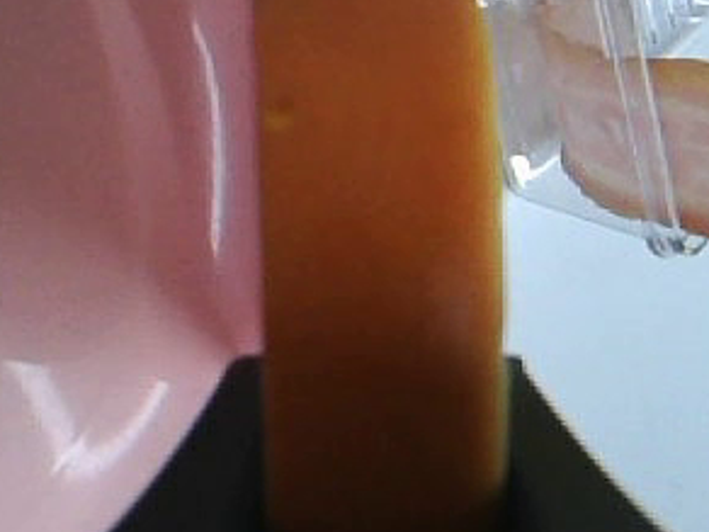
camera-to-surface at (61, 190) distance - 0.207 metres
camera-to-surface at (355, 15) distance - 0.084 metres
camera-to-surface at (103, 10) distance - 0.205 metres
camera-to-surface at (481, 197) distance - 0.084 metres
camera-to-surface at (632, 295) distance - 0.366 metres
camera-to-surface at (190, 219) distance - 0.222 metres
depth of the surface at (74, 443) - 0.218 metres
